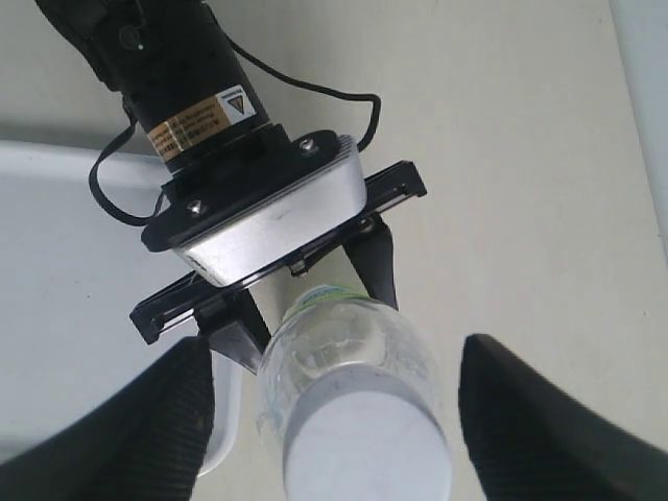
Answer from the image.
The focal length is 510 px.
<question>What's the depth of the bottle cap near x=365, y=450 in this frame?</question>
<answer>11.5 centimetres</answer>
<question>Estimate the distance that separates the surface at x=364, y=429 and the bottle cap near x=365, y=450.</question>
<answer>0.4 centimetres</answer>
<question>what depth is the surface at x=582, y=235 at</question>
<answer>38.8 centimetres</answer>
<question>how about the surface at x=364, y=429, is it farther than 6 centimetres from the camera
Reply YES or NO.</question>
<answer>YES</answer>
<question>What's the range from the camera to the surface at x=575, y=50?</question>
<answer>40.7 centimetres</answer>
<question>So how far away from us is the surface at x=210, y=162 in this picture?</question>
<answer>22.3 centimetres</answer>
